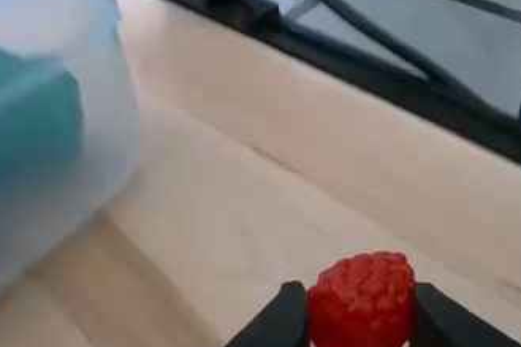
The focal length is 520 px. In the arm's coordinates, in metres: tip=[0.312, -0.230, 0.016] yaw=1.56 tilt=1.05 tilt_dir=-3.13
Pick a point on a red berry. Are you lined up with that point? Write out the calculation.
Red berry: pixel (361, 309)
Going straight down, the gripper lands at: (367, 310)
Offset right in the picture ≈ -0.002 m
Offset up in the picture ≈ -0.006 m
Picture right, in the arm's axes = (cos(yaw), sin(yaw)) = (cos(1.56), sin(1.56)) = (0.011, 1.000)
Picture up, in the arm's axes = (-sin(yaw), cos(yaw)) = (-1.000, 0.011)
Move = offset right × picture right + offset up × picture up = -0.002 × (0.011, 1.000) + (-0.006) × (-1.000, 0.011) = (0.006, -0.002) m
New position = tip + move = (0.312, -0.230) + (0.006, -0.002) = (0.318, -0.232) m
Length of the move = √(0.006² + (-0.002)²) = 0.006 m
Lined up (within 0.02 m)? 0.006 < 0.02, so yes
